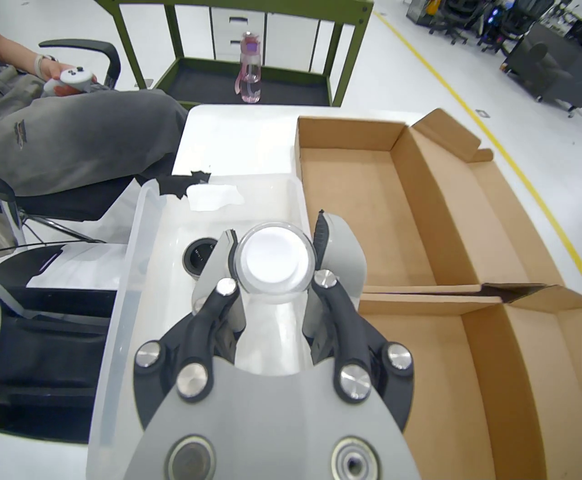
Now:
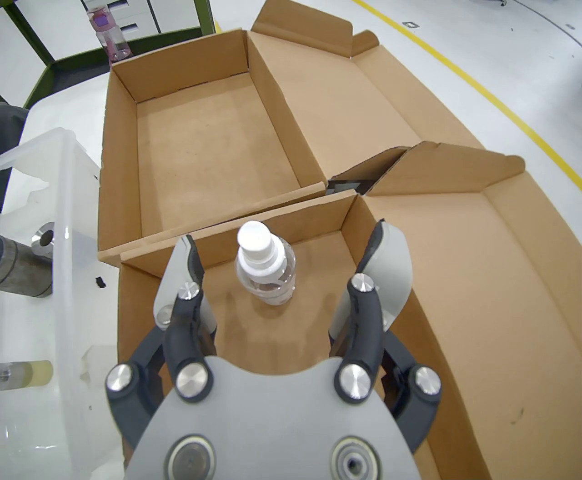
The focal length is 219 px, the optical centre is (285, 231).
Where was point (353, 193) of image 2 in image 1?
[499, 301]
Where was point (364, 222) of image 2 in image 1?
[498, 322]
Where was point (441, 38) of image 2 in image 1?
[505, 134]
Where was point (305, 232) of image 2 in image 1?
[443, 311]
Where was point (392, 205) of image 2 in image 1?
[518, 315]
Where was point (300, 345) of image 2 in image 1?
[425, 399]
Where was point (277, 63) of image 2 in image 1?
[434, 166]
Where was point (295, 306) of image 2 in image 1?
[424, 367]
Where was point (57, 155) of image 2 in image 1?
[271, 189]
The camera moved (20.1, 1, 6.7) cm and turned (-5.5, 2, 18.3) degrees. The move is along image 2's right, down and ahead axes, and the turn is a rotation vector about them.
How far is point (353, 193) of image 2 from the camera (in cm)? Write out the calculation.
Match in image 1: (499, 301)
Lens distortion: too large to triangulate
Depth ≈ 19.0 cm
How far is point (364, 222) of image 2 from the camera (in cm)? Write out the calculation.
Match in image 1: (498, 322)
Lens distortion: too large to triangulate
Depth ≈ 19.8 cm
